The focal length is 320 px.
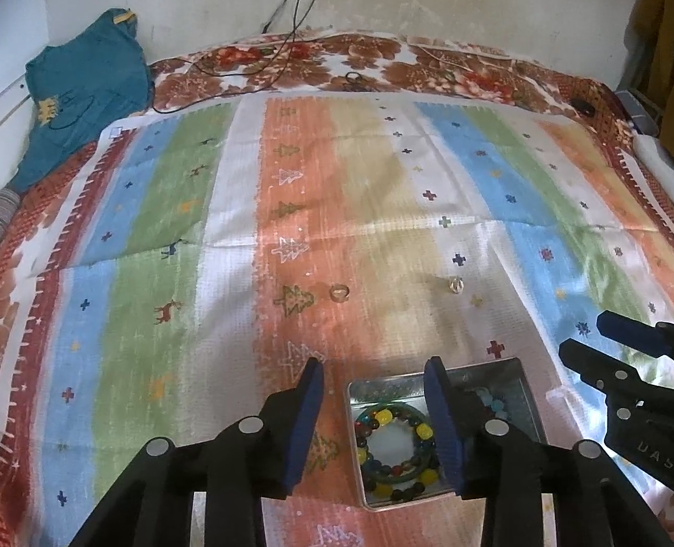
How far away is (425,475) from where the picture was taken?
21.6 centimetres

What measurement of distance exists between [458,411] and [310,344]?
0.219 meters

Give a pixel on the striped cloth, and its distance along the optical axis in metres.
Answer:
[160,258], 0.343 metres

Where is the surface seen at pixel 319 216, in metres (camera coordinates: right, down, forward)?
(-0.022, -0.070, 0.392)

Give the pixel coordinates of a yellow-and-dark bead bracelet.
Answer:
(396,450)

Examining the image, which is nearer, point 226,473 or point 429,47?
point 226,473

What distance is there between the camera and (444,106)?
626 mm

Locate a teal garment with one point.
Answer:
(81, 87)

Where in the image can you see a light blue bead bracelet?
(495, 404)

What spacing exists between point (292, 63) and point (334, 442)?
83.8cm

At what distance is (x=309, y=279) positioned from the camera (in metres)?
0.340

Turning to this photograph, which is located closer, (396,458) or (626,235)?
(396,458)

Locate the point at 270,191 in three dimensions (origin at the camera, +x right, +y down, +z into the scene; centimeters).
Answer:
(-9.1, -11.2, 42.0)

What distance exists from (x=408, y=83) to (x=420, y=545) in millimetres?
860

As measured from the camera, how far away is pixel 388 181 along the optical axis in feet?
1.430

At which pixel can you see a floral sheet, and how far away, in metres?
(368, 60), 0.713 metres

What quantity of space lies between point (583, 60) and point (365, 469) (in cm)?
140.4

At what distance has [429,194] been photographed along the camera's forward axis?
42.2 cm

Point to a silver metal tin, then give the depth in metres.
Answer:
(529, 398), 0.199 metres

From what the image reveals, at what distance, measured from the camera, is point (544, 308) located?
32.1 centimetres

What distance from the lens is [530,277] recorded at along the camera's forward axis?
13.53 inches

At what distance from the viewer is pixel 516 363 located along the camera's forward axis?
0.216m

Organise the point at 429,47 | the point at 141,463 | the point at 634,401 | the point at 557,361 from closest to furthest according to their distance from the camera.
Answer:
the point at 141,463, the point at 634,401, the point at 557,361, the point at 429,47
